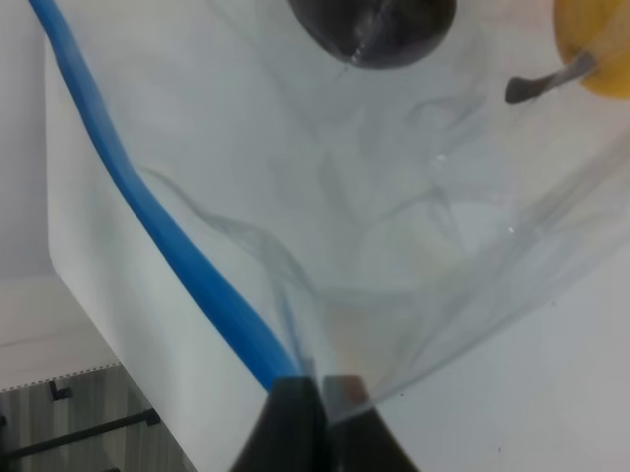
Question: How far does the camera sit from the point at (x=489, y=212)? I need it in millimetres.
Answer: 277

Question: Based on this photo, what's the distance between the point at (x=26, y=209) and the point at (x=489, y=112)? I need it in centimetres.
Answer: 68.0

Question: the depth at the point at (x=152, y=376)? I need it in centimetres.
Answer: 61.6

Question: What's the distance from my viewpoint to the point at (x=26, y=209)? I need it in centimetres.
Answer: 83.0

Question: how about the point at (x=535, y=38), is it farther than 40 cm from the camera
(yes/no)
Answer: No.

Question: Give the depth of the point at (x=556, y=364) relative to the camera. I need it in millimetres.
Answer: 261

